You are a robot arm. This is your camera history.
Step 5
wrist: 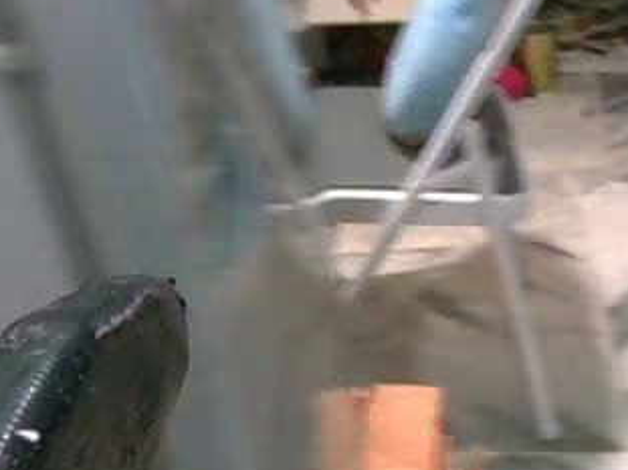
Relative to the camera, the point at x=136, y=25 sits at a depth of 27.6 cm.
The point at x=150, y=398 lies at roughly 9.1 cm from the camera.
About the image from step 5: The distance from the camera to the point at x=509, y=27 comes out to 87.7 cm.
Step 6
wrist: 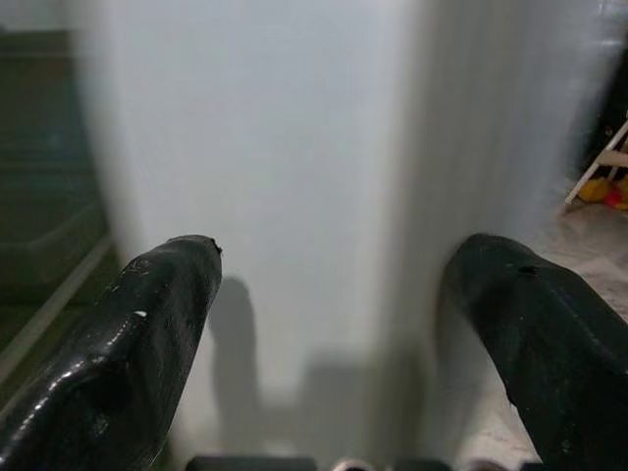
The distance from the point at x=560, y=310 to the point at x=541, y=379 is 1.3 cm.
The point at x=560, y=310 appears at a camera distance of 6.8 cm.
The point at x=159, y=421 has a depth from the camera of 6.7 cm.
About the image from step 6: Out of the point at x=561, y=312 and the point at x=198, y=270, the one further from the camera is the point at x=198, y=270.
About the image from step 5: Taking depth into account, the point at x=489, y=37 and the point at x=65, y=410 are 98.6 cm apart.
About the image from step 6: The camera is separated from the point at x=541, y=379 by 7.1 cm.
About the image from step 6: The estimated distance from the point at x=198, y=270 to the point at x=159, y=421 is 3.2 cm.
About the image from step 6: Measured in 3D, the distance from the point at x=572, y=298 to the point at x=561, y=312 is 0.3 cm.
